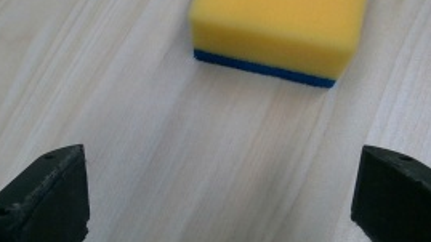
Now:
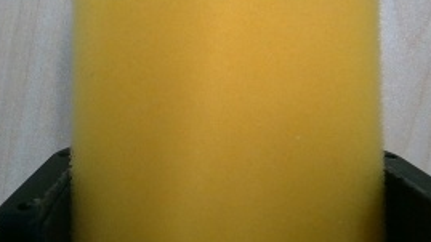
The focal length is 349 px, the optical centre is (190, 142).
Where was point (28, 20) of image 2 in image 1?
out of view
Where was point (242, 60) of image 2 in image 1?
out of view
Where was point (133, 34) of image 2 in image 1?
out of view
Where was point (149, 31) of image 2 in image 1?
out of view
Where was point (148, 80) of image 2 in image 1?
out of view
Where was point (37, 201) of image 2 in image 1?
on the gripper
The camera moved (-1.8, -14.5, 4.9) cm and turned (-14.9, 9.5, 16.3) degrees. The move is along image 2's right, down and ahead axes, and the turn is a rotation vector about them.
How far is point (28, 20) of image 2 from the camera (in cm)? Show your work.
Match in image 1: out of view, so can't triangulate
Estimated depth ≈ 11.1 cm
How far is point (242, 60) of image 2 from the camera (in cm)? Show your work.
Match in image 1: out of view, so can't triangulate
Estimated depth ≈ 7.1 cm
